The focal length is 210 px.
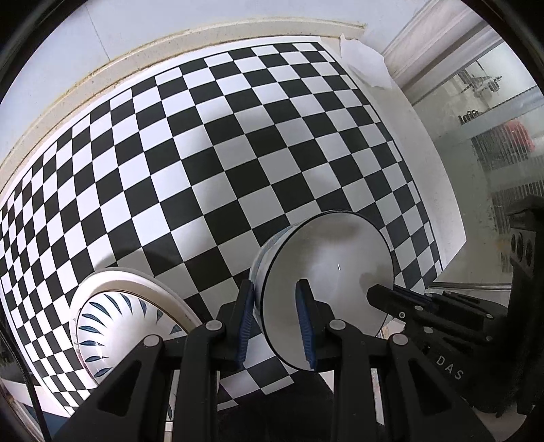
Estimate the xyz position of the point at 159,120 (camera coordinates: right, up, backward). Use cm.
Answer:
(-16.2, 15.6, -23.6)

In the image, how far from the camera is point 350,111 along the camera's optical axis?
294 millimetres

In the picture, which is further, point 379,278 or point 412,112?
point 412,112

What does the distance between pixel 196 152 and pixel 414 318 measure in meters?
0.279

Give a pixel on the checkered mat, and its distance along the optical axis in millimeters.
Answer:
(204,153), 242 millimeters

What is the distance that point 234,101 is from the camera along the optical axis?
10.20 inches

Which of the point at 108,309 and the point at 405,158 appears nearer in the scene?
the point at 108,309

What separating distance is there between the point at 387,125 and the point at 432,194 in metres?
0.162

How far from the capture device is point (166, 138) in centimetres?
23.5

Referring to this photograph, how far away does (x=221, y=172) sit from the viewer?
0.244 m

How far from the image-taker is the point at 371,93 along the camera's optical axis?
31.2 cm

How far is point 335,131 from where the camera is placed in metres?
0.282

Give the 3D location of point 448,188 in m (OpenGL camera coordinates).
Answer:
(0.392, 0.093, -0.334)

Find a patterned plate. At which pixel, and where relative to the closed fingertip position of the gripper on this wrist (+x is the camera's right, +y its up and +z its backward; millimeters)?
[116, 326], offset (-192, -84, -51)

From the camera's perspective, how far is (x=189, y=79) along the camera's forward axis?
251 mm

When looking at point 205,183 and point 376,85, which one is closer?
point 205,183

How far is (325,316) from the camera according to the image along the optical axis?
0.086 m

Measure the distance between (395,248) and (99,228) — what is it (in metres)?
0.428

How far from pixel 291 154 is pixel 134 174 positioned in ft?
0.693
